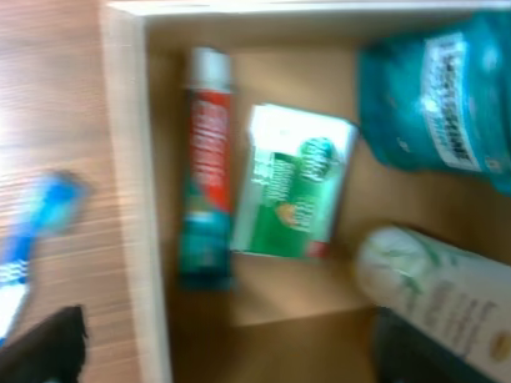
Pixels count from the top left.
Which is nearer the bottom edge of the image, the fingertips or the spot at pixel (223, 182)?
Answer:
The fingertips.
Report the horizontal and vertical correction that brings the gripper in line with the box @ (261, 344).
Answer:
Right: 20 millimetres, down: 135 millimetres.
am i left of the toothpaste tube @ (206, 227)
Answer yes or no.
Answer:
No.
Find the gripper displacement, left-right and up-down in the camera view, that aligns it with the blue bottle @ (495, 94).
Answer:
Right: 101 millimetres, up: 35 millimetres.
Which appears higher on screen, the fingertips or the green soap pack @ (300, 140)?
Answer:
The green soap pack @ (300, 140).
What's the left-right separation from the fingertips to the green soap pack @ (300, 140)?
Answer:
Right: 40 millimetres.
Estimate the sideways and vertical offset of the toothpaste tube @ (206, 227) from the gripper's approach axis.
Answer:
Left: 15 millimetres, down: 59 millimetres.
